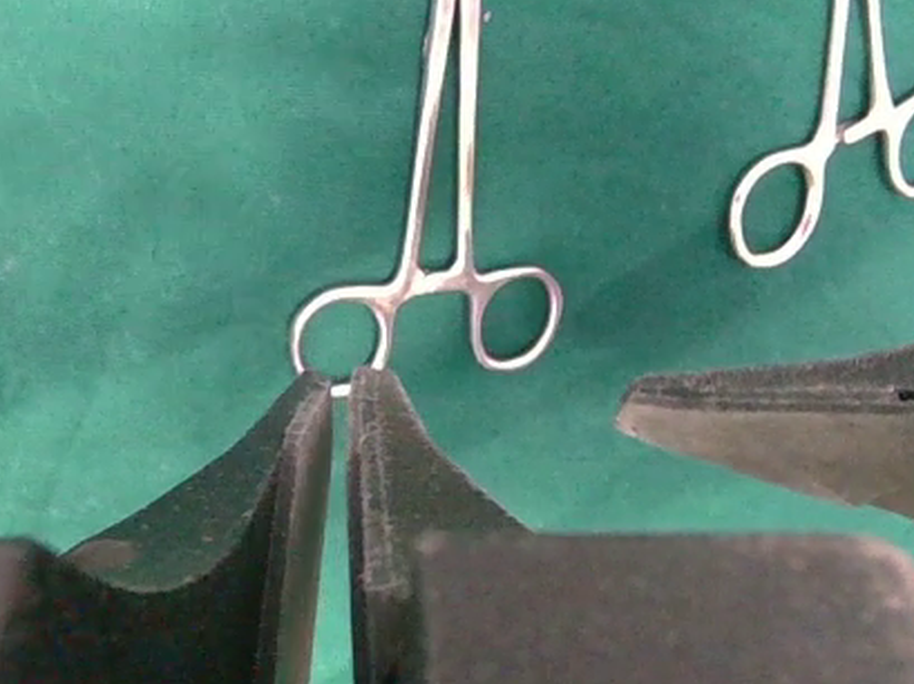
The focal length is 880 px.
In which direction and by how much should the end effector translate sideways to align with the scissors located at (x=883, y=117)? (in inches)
4.7 inches to the right.
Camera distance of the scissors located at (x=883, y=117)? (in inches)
Approximately 7.7 inches.
